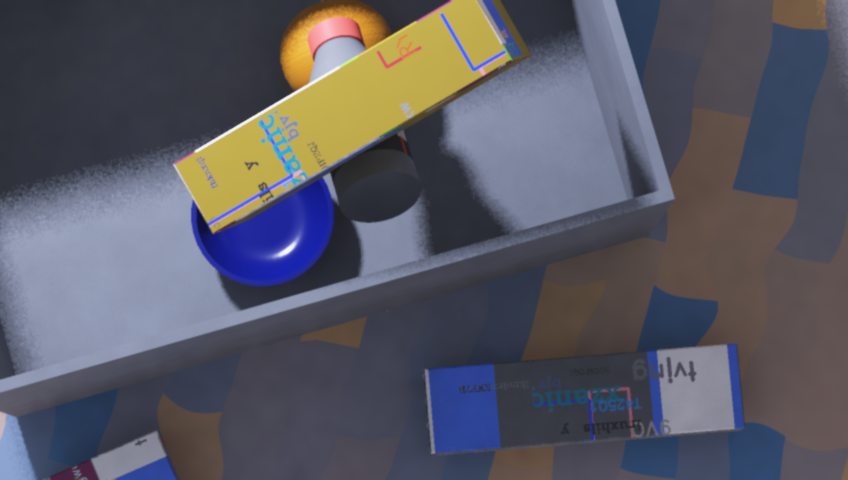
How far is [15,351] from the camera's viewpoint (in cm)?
163.6

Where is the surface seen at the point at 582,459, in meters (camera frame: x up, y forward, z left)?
(-0.126, 1.632, -0.091)

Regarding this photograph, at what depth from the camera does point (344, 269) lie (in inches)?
64.62

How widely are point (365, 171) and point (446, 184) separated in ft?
0.513

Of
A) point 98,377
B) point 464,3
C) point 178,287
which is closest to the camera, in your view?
point 464,3

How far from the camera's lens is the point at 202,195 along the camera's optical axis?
1.450 m

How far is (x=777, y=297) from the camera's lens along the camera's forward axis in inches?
64.67

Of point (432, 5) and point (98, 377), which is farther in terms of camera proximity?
point (432, 5)

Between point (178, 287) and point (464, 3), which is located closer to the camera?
point (464, 3)

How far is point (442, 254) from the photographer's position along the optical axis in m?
1.474

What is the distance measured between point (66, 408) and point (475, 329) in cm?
24.0

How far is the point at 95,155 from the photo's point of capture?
5.409ft

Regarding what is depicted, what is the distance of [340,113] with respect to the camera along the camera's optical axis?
1436mm

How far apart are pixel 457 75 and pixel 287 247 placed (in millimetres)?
249

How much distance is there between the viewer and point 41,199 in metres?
1.646

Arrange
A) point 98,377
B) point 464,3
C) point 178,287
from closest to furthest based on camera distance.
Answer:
point 464,3
point 98,377
point 178,287

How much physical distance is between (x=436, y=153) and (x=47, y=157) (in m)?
0.226

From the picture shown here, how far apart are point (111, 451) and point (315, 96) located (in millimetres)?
284

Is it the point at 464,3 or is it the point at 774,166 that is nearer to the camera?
the point at 464,3

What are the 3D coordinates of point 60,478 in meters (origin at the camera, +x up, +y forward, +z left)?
(-0.135, 1.605, 0.206)

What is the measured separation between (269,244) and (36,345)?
14.6 centimetres

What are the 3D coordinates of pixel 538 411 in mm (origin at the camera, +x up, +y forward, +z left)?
(-97, 1598, -64)

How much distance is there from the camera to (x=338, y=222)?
164.4 cm
